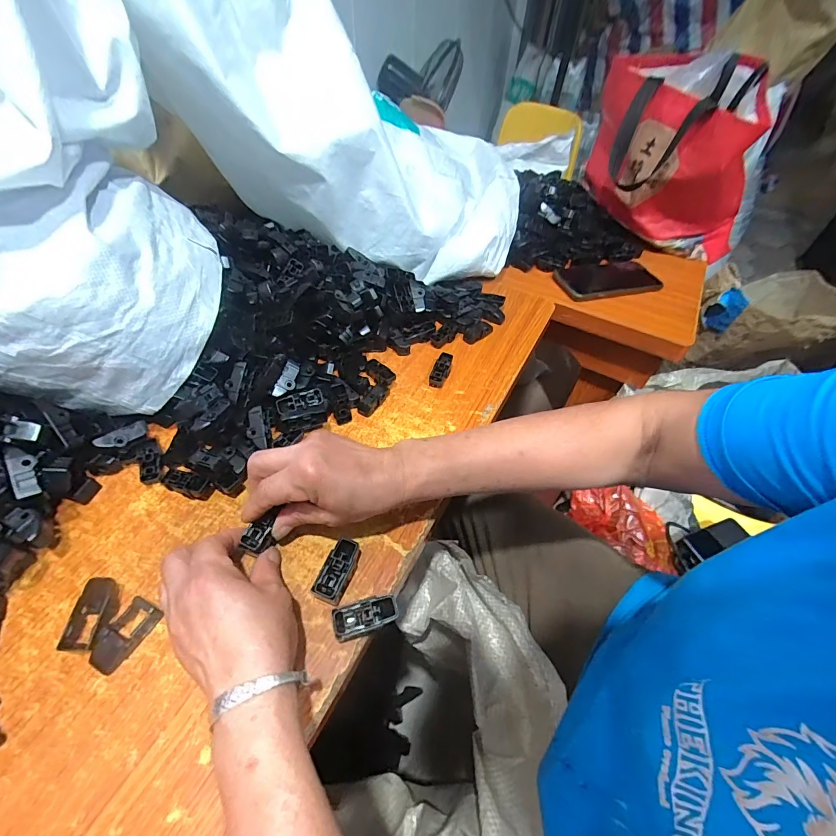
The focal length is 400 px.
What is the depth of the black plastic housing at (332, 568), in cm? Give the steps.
Edges: (352, 540), (322, 600)
True span ≈ 5.7 cm
Span in pixels = sqrt((352 - 322)^2 + (600 - 540)^2) = 67 px
Distance = focal length * true span / span in pixels = 400 * 5.7 / 67 = 34.0 cm
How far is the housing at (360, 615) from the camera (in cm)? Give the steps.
Edges: (333, 629), (396, 606)
True span ≈ 5.3 cm
Span in pixels = sqrt((396 - 333)^2 + (629 - 606)^2) = 67 px
Distance = focal length * true span / span in pixels = 400 * 5.3 / 67 = 31.6 cm
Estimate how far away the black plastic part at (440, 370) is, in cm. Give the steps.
Edges: (448, 353), (433, 387)
True span ≈ 4.6 cm
Span in pixels = sqrt((448 - 433)^2 + (387 - 353)^2) = 37 px
Distance = focal length * true span / span in pixels = 400 * 4.6 / 37 = 49.7 cm
